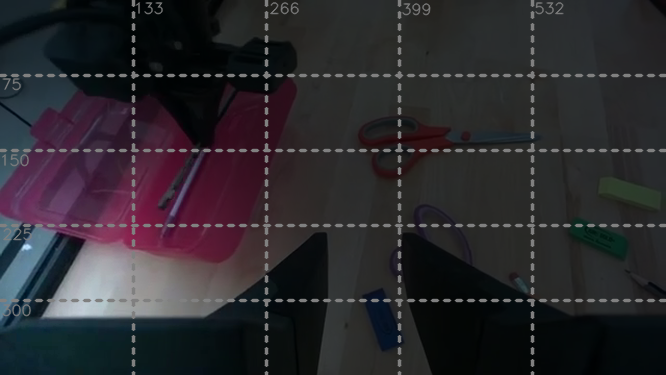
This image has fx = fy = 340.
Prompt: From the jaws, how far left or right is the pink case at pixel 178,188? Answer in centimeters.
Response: To be in line with the pink case at pixel 178,188, the fingertips should slide 18.5 cm to the left.

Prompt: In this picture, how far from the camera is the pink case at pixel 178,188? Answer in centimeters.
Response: From the lens, the pink case at pixel 178,188 is about 37.1 cm away.

